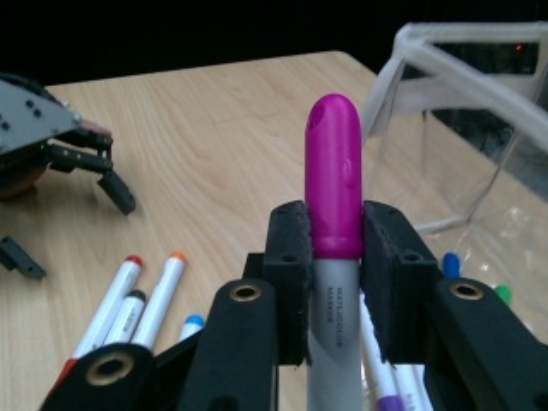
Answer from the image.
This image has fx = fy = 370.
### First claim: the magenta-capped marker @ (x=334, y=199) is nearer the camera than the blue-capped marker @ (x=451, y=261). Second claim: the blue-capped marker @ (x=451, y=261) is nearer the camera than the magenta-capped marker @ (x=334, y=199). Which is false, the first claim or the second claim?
The second claim.

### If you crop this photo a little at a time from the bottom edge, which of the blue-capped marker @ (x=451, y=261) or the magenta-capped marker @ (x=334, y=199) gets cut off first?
The blue-capped marker.

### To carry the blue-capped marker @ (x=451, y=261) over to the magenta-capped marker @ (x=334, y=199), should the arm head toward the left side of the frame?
Yes.

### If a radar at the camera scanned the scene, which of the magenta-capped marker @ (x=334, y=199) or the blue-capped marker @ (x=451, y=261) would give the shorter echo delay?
The magenta-capped marker.

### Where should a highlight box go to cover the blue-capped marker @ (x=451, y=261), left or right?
Right.

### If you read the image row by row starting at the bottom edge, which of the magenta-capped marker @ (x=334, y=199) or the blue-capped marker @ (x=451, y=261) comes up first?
The blue-capped marker.

